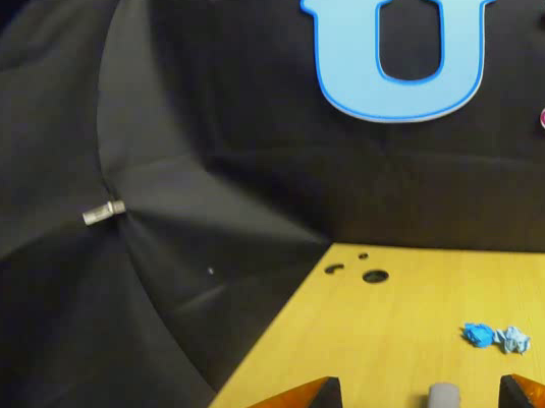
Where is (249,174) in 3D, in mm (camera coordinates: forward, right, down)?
(732, -55, -73)

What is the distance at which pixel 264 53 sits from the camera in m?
0.600

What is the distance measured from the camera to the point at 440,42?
45.1cm

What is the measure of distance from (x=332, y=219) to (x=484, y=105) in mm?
407

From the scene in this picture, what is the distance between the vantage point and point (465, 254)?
609 mm

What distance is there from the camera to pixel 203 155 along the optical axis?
735mm

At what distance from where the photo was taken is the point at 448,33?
0.433m

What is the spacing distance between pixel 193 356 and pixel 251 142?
1.890 ft

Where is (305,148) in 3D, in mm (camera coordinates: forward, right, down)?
(652, 61, -127)

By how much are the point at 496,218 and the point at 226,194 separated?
1.938 feet

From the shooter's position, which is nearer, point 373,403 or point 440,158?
point 373,403

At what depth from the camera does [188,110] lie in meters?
0.702

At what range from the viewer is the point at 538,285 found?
434 mm

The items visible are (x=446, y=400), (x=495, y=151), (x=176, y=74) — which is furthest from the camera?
(x=176, y=74)

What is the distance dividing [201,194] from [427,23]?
59.3cm

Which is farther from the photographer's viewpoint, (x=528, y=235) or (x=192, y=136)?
(x=192, y=136)

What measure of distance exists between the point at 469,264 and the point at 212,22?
2.710 ft

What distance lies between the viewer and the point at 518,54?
1.301 ft

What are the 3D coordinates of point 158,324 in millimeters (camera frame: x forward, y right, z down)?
(681, -290, 285)

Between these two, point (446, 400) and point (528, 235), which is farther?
point (528, 235)

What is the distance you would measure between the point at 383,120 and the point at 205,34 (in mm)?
462

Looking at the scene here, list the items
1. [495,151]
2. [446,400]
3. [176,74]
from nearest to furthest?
[446,400] → [495,151] → [176,74]

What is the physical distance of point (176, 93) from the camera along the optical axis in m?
0.694
